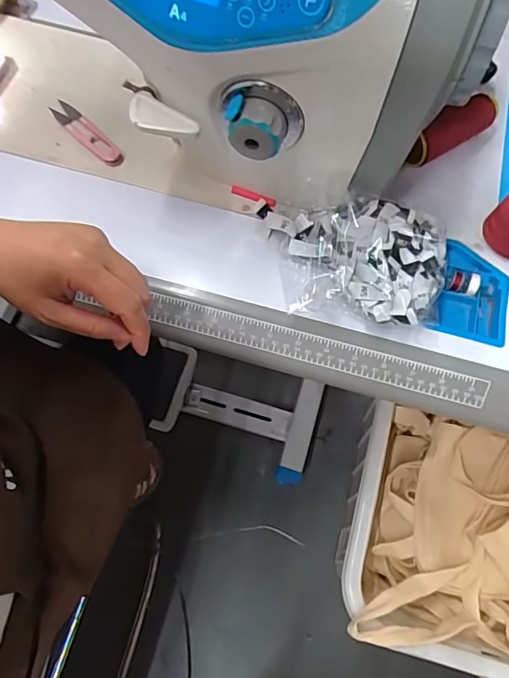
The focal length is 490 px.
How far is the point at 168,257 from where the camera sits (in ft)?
1.59

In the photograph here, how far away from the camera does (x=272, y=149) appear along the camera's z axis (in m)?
0.37

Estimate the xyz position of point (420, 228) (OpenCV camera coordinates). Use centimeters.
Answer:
(14.5, -9.6, 42.4)

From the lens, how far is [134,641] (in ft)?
3.06

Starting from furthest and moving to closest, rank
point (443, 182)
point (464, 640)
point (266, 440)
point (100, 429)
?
point (266, 440), point (464, 640), point (100, 429), point (443, 182)

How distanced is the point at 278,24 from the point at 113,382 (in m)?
0.44

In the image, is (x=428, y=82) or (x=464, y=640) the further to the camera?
(x=464, y=640)

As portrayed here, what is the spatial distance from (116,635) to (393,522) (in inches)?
22.94

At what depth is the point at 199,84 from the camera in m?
0.36

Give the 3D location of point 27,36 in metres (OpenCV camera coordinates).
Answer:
(-0.244, -0.326, 0.529)

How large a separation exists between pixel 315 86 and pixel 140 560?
3.062 feet

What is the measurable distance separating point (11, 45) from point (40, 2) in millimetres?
63

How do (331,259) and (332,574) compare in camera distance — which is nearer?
(331,259)

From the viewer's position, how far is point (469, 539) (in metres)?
0.71

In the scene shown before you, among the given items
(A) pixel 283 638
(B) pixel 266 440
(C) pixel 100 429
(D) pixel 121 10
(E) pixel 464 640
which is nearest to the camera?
(D) pixel 121 10

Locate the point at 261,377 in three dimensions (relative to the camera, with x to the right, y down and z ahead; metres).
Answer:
(0.017, 0.087, 1.110)

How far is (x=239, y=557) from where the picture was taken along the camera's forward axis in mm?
1001

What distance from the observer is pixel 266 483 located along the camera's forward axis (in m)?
1.05

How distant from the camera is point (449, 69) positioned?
12.84 inches

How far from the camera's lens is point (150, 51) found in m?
0.35

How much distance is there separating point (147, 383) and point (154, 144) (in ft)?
2.07

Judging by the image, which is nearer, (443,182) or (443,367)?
(443,367)

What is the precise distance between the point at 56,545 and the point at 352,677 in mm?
718
